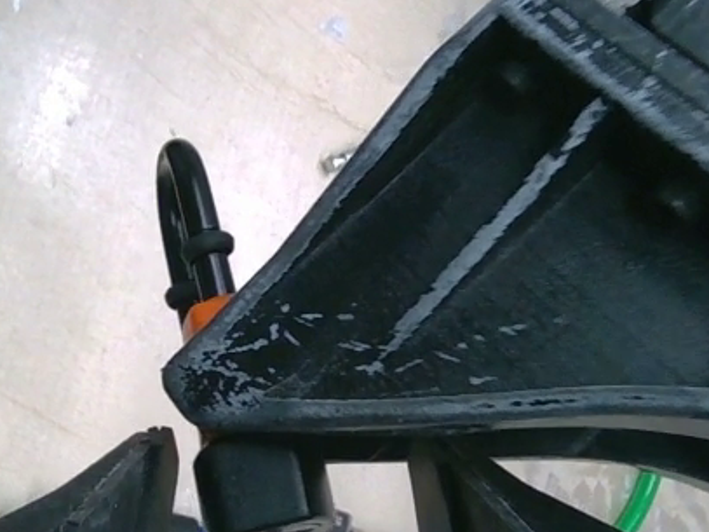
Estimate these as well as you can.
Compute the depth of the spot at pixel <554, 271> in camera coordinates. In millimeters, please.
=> Close to 113 mm.
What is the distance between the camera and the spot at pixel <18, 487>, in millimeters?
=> I'd say 298 mm.
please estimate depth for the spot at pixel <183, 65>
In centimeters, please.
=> The depth is 37.8 cm.
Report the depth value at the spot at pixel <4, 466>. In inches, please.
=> 11.7 in from the camera.
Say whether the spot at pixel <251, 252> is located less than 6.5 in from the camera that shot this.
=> no
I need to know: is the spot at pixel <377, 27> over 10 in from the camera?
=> yes
